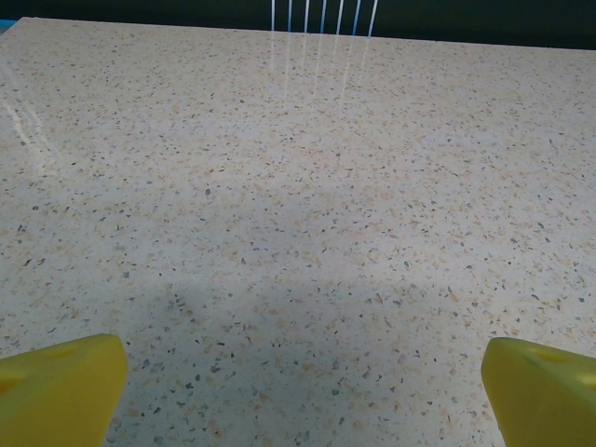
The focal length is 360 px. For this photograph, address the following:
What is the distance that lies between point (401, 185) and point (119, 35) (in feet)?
1.04

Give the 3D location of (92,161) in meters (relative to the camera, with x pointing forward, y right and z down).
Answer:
(0.239, -0.136, -0.041)

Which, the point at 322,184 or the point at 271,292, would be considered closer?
the point at 271,292

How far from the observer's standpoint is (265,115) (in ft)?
0.94

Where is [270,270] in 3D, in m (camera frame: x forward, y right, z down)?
(0.193, -0.015, 0.025)

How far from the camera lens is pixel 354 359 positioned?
16.6 centimetres

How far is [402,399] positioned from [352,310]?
45 mm

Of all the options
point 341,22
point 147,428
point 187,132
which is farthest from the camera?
point 341,22

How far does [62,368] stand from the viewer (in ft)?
0.24

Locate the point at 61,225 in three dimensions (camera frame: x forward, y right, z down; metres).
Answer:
(0.204, -0.134, 0.002)

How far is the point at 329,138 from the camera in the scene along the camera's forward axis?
0.890ft

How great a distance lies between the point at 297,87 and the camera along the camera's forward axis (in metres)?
0.32

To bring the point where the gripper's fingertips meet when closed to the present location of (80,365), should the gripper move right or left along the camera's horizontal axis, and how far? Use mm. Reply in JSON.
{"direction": "left", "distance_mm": 48}

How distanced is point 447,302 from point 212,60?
292 millimetres

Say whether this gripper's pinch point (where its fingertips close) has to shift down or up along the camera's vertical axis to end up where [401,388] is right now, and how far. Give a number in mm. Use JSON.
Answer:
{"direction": "down", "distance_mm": 39}

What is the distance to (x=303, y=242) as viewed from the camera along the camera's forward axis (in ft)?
0.68

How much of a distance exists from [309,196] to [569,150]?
217 millimetres

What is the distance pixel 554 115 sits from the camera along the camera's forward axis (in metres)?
0.32

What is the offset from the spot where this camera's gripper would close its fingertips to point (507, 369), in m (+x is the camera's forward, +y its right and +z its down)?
(-0.010, 0.047, 0.000)

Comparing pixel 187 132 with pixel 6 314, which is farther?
pixel 187 132

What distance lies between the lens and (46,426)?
6.7cm

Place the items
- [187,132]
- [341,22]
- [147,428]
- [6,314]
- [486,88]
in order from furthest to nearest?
[341,22]
[486,88]
[187,132]
[6,314]
[147,428]

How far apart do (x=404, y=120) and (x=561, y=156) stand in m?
0.12

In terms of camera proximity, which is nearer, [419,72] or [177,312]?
[177,312]

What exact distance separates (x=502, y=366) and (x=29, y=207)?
245mm

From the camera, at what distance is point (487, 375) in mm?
91

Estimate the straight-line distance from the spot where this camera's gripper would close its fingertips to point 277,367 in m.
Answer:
0.07
